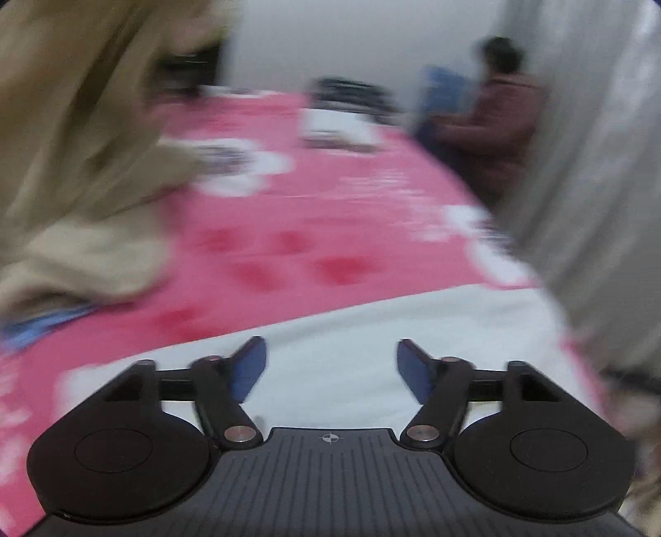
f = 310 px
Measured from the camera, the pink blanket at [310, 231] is 392 millimeters away.
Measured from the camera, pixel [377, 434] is 62 millimeters away.
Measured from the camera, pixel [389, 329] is 296 millimeters away.
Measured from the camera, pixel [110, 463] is 42 millimeters away.
